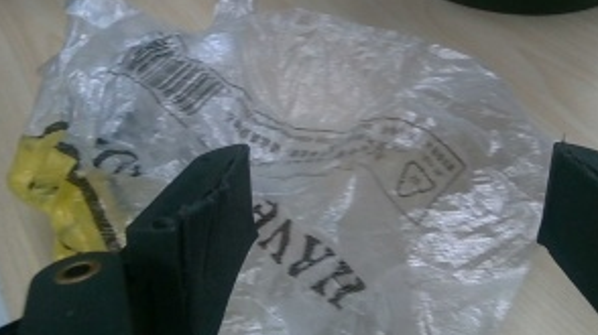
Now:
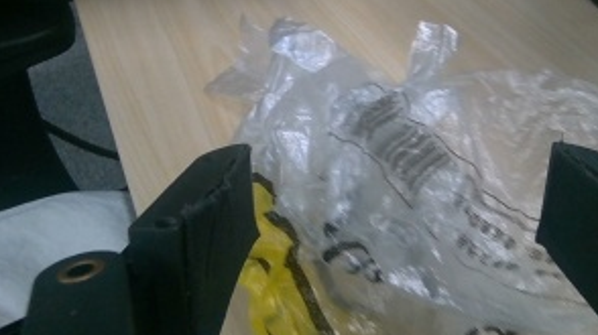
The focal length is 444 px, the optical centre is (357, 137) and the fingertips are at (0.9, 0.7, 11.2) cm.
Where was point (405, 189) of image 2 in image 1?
[178, 111]
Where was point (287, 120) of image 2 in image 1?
[84, 71]
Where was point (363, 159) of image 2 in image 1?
[133, 86]
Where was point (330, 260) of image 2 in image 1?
[99, 165]
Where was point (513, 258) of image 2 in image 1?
[275, 158]
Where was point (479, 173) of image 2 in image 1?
[249, 97]
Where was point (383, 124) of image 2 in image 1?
[158, 61]
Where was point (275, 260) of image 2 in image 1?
[63, 181]
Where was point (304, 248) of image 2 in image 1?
[88, 167]
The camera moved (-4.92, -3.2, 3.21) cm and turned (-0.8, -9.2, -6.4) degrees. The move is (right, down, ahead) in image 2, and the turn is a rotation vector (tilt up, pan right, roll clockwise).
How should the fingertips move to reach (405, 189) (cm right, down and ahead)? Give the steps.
Same point in image 1: (178, 111)
Lens distortion: small
Corrected for the turn = (178, 111) rotated by (0.8, 9.2, 6.4) degrees = (260, 91)
Shift in x = 260 - 405 = -145 px
Pixels from centre = 260 - 357 = -97 px
Depth = (focal length * move right - pixels from centre * move ahead) / shift = (444 * (-4.92) - (-97) * 3.21) / (-145) = (-2184.48 - (-311.37)) / (-145) = -1873.11 / (-145) = 12.9 cm
Right of the camera = (x - centre x) * depth / focal length = (405 - 357) * 12.9 / 444 = 1.4 cm
Down from the camera = (y - centre y) * depth / focal length = (189 - 137) * 12.9 / 444 = 1.5 cm
From the fingertips = (right, down, depth) - fingertips = (1.4, 1.5, 12.9) - (0.9, 0.7, 11.2) = (0.5, 0.8, 1.7) cm
Between the fingers? maybe
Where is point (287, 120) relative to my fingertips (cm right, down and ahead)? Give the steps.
Same point in image 1: (84, 71)
Lens distortion: small
Corrected for the turn = (84, 71) rotated by (0.8, 9.2, 6.4) degrees = (182, 46)
Shift in x = 182 - 287 = -105 px
Pixels from centre = 182 - 357 = -175 px
Depth = (focal length * move right - pixels from centre * move ahead) / shift = (444 * (-4.92) - (-175) * 3.21) / (-105) = (-2184.48 - (-561.75)) / (-105) = -1622.73 / (-105) = 15.5 cm
Right of the camera = (x - centre x) * depth / focal length = (287 - 357) * 15.5 / 444 = -2.4 cm
Down from the camera = (y - centre y) * depth / focal length = (120 - 137) * 15.5 / 444 = -0.6 cm
From the fingertips = (right, down, depth) - fingertips = (-2.4, -0.6, 15.5) - (0.9, 0.7, 11.2) = (-3.3, -1.3, 4.3) cm
Between the fingers? no
